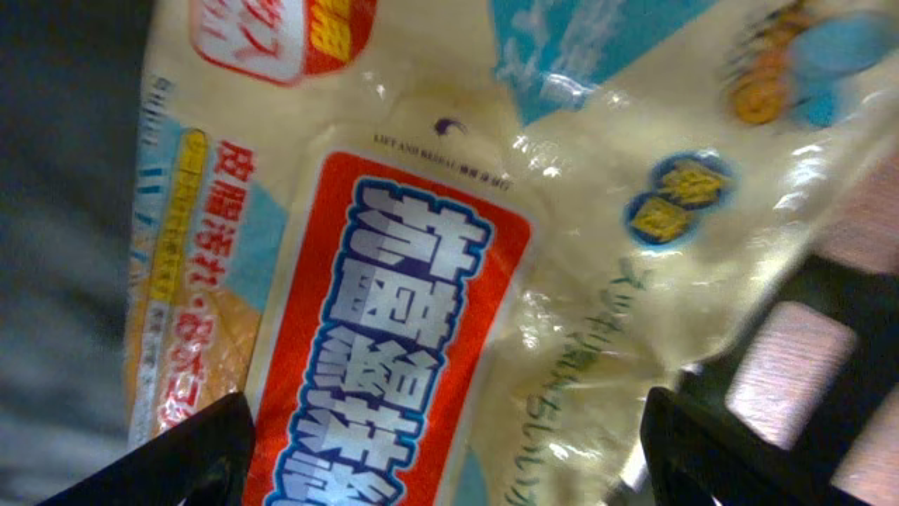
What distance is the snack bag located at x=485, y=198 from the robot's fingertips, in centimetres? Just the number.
4.6
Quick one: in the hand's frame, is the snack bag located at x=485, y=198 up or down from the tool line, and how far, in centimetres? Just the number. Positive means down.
-4.0
